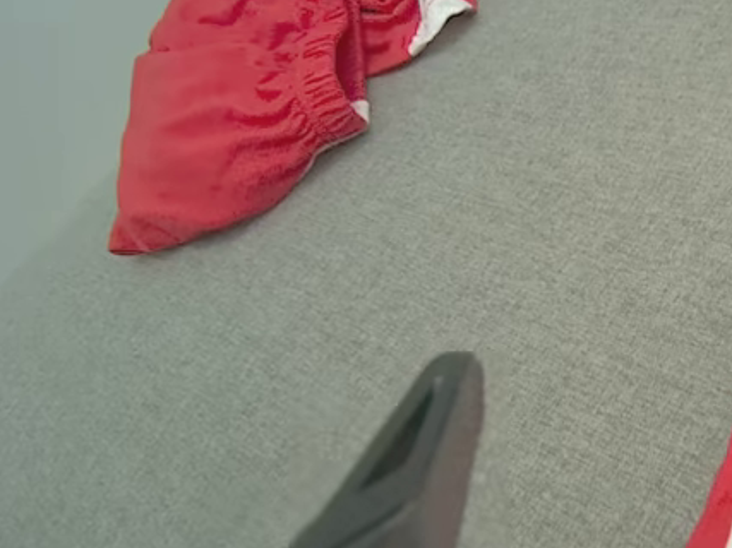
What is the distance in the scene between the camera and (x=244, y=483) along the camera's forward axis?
27.9cm

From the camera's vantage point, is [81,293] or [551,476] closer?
[551,476]

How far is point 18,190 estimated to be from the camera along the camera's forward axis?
2.537ft

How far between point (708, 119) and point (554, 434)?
11.3 cm

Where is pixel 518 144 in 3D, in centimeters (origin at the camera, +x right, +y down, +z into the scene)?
(5.3, -4.6, 29.7)

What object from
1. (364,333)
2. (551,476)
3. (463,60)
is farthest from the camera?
(463,60)

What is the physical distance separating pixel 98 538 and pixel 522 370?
160 mm

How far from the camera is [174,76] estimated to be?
400 mm

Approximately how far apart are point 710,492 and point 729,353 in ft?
0.13

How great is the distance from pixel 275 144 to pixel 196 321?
0.245 feet

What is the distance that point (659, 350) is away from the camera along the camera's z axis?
20.9 cm

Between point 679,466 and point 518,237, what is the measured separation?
0.339 ft

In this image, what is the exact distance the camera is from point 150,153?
387mm

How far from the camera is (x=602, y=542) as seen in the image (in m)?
0.19

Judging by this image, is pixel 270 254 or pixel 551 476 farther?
pixel 270 254

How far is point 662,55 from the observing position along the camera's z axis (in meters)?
0.28

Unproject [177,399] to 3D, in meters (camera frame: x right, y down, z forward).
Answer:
(-0.064, 0.045, 0.328)

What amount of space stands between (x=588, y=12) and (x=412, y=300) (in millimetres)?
140

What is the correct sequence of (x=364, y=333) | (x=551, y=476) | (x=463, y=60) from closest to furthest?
(x=551, y=476) → (x=364, y=333) → (x=463, y=60)

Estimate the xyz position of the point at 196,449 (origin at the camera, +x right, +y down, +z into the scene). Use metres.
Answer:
(-0.054, 0.059, 0.304)

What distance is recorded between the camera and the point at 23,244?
2.562 feet

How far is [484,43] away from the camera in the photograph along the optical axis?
0.36 meters
